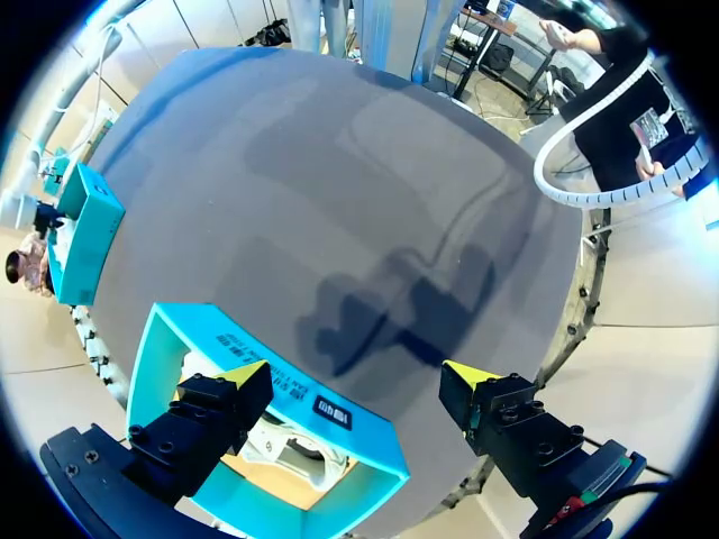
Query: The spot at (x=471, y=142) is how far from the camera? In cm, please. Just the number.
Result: 40.2
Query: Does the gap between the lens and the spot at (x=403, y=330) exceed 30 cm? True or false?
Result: true
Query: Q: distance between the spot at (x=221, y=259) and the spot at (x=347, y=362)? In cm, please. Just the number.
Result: 27.2
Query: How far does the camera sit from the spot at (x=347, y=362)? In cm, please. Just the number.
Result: 34.8
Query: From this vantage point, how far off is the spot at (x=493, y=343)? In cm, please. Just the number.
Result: 35.5
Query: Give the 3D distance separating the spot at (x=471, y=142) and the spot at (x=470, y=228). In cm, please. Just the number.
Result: 20.4
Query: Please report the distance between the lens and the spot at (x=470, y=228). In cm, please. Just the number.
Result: 37.8
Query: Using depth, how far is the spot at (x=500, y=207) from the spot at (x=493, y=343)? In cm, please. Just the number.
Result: 25.4
